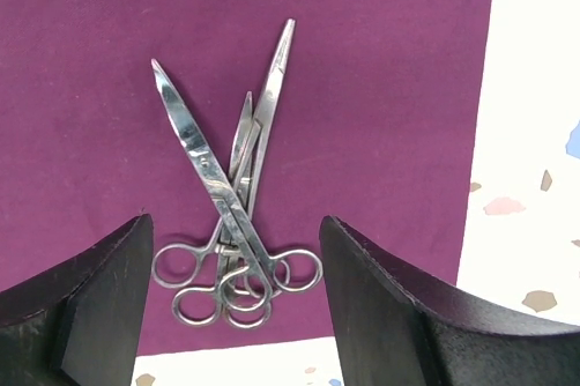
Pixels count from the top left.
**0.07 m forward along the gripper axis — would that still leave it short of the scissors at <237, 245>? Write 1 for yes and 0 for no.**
0

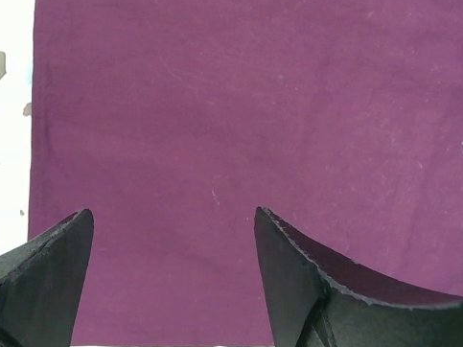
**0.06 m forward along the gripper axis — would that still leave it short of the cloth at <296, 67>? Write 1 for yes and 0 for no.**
1

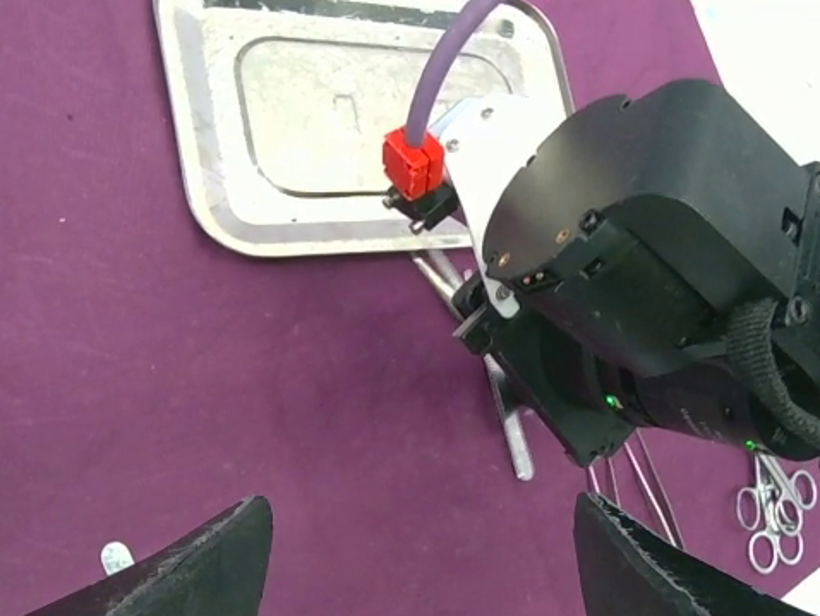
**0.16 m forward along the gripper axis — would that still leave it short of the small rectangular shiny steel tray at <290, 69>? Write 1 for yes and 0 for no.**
1

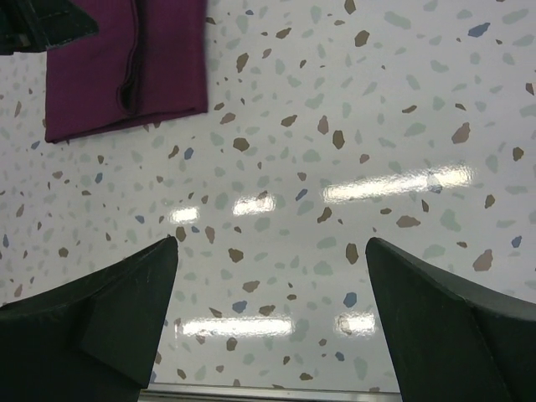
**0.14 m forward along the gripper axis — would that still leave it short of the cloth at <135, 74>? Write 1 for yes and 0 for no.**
1

